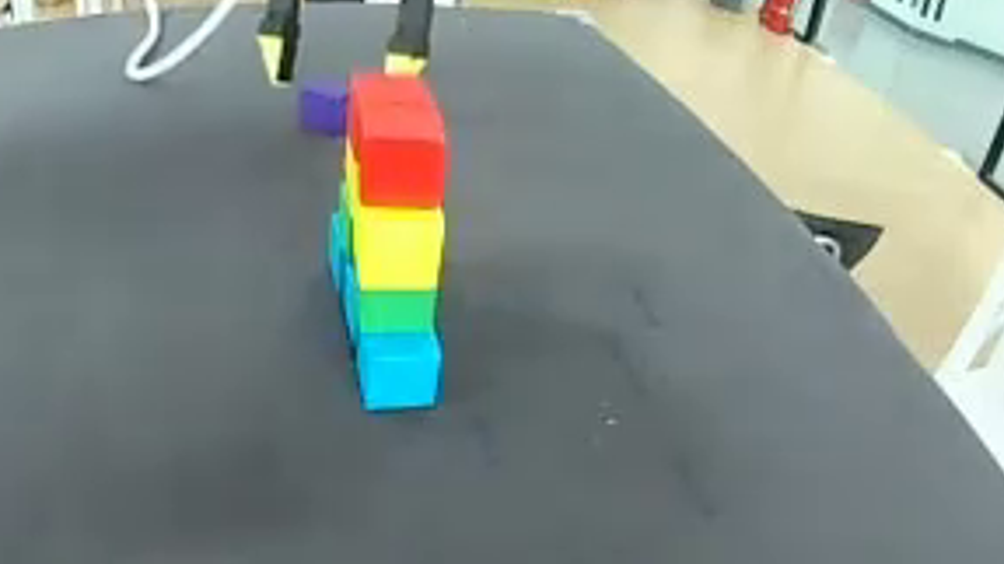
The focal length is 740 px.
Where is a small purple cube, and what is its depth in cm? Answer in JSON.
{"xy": [323, 103], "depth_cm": 49.8}
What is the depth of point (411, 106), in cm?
27.8
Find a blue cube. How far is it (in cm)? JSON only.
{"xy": [400, 366], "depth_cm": 30.4}
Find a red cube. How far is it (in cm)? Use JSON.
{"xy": [400, 148], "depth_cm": 25.8}
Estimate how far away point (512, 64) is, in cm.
64.3
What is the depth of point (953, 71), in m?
2.85
